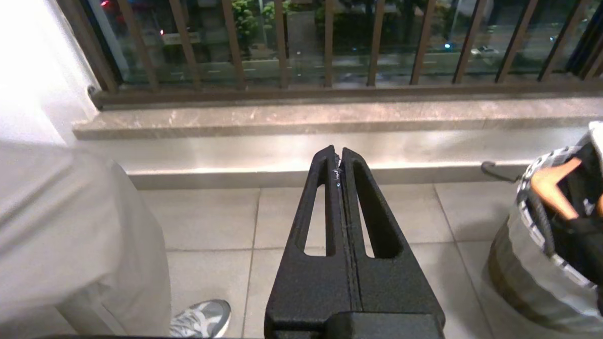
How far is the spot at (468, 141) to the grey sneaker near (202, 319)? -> 903 mm
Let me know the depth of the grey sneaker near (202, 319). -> 826 mm
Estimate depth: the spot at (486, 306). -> 812 mm
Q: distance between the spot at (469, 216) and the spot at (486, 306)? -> 281 mm
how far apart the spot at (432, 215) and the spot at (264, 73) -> 665 mm
